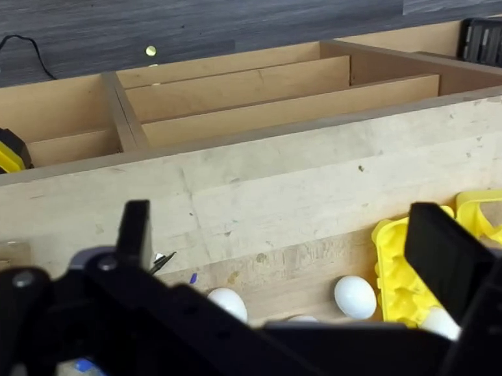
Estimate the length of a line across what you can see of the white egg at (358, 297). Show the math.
True size: about 4.9 cm
Endpoints: (334, 297), (375, 297)
Apparent size = 375 - 334 = 41 px
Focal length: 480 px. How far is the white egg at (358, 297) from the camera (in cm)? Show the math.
Distance from the camera = focal length * true size / apparent size = 480 * 4.9 / 41 = 57.4 cm
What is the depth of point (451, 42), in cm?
128.7
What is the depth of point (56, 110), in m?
1.011
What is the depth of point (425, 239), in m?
0.150
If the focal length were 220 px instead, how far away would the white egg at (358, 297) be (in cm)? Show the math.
Distance from the camera = focal length * true size / apparent size = 220 * 4.9 / 41 = 26.3 cm
